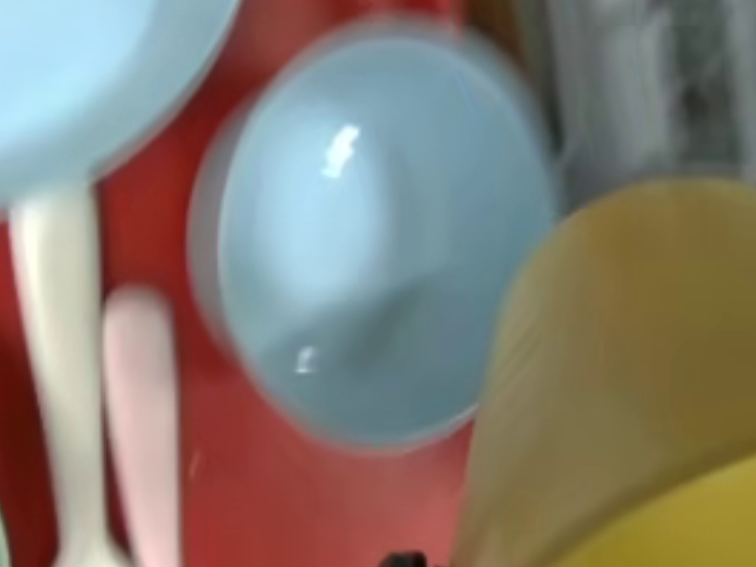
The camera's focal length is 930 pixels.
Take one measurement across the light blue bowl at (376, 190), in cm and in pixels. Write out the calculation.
Physical size ≈ 12.0 cm
Edge pixels: (283, 412), (450, 31)
Size in the image = √((450 − 283)² + (412 − 31)²) = 416 px
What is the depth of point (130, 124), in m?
0.240
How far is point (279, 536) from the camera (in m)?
0.299
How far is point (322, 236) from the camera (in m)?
0.296
